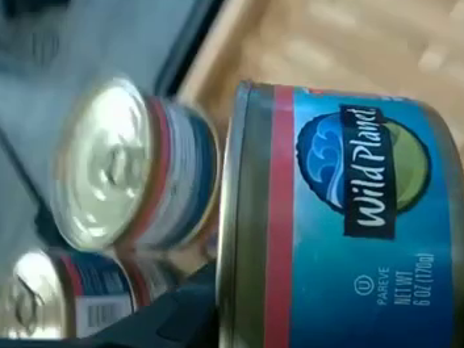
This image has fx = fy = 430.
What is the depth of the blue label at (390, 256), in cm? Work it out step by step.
Real size ≈ 2.8 cm
Opposite edges: (292, 254), (451, 258)
Size in pixels = sqrt((451 - 292)^2 + (258 - 254)^2) = 159 px
Depth = focal length * real size / size in pixels = 430 * 2.8 / 159 = 7.6 cm
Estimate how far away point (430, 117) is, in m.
0.09
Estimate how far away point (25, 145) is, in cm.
229.4
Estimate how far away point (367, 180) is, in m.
0.08
